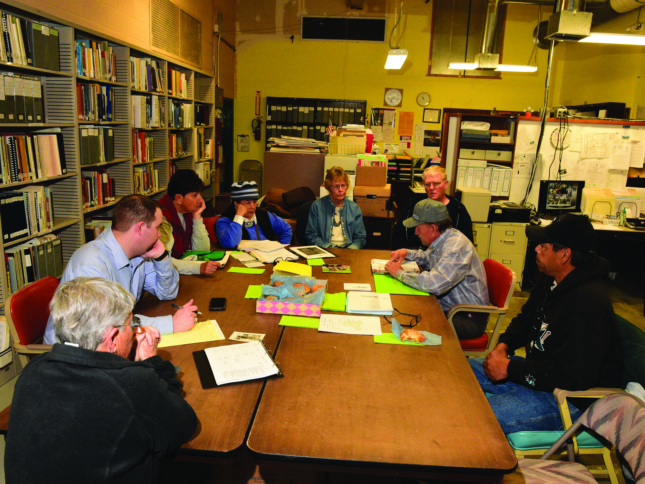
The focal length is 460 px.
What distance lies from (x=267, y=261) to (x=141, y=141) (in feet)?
8.29

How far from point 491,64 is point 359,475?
17.0 ft

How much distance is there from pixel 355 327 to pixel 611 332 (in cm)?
107

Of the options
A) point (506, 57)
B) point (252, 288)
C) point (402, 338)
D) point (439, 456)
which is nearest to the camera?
point (439, 456)

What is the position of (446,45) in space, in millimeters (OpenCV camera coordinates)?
(2184, -3452, 8143)

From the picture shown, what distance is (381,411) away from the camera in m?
1.53

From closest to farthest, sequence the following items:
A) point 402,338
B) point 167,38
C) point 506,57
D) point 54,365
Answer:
point 54,365 → point 402,338 → point 167,38 → point 506,57

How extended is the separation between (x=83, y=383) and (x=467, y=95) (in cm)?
835

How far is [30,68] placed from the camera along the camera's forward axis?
3010 mm

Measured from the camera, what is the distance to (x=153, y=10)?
517 cm

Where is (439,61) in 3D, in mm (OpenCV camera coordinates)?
(2073, -3199, 8198)

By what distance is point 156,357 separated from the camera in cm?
145

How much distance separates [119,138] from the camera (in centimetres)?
441

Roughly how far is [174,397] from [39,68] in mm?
2807

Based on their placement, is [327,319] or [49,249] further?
[49,249]

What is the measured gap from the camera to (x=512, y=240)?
209 inches

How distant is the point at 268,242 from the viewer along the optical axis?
11.5 ft

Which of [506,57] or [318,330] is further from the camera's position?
[506,57]

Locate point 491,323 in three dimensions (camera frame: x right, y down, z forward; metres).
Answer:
(1.61, 0.77, 4.41)

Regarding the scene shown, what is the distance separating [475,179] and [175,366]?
197 inches

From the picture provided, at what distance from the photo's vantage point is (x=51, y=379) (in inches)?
43.3

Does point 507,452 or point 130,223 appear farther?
point 130,223

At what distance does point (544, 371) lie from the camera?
1.97 m
